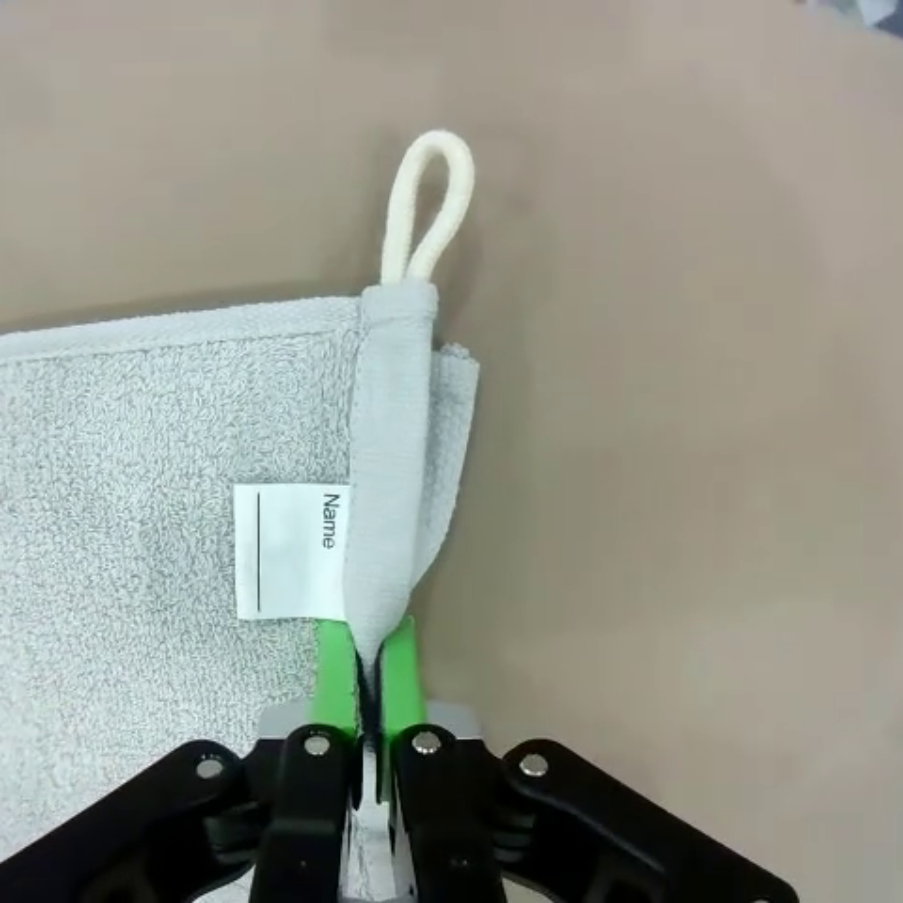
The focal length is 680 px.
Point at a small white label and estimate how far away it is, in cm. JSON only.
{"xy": [290, 525], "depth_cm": 15.4}
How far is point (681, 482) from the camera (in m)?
0.15
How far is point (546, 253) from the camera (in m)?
0.15
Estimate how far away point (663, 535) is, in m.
0.16
